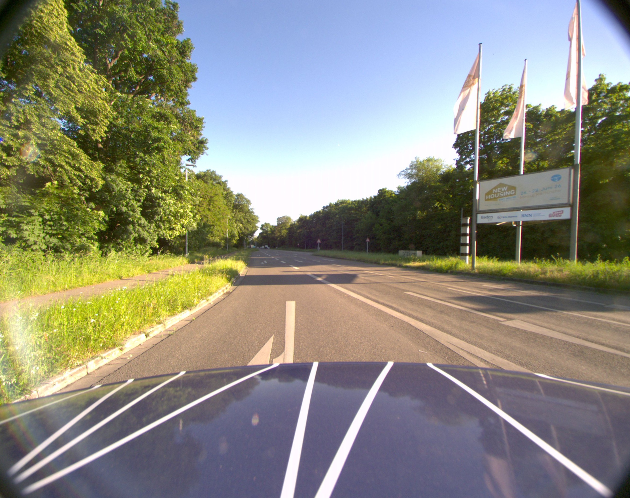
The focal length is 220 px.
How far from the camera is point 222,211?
45068mm

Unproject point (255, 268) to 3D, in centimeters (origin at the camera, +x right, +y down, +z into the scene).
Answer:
(-474, 131, 1732)

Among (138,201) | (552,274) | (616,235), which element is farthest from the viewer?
(616,235)

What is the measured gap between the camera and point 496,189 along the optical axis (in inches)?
411

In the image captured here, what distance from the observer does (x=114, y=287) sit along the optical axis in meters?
8.44

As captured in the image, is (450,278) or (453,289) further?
(450,278)

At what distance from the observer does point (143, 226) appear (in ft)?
43.4

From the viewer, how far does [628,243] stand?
19295mm

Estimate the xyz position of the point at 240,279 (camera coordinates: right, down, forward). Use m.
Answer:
(-4.08, 1.47, 11.88)

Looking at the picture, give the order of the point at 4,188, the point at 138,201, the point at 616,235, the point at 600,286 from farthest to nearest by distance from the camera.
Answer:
1. the point at 616,235
2. the point at 138,201
3. the point at 4,188
4. the point at 600,286

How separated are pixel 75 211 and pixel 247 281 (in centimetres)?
934

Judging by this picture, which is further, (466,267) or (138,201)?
(138,201)

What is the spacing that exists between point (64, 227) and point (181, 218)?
6.48 m

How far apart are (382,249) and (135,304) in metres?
43.7

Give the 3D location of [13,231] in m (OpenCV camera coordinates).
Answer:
(-11.84, -0.80, 8.65)

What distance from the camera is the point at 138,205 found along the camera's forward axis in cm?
1344

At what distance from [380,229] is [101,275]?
41.4m

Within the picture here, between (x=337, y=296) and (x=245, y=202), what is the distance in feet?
232

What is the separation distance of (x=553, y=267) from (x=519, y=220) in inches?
89.3

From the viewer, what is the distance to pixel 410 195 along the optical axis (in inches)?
1541

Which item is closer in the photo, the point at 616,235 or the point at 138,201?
the point at 138,201

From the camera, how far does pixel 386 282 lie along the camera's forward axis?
32.2ft

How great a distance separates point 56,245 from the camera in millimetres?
9253
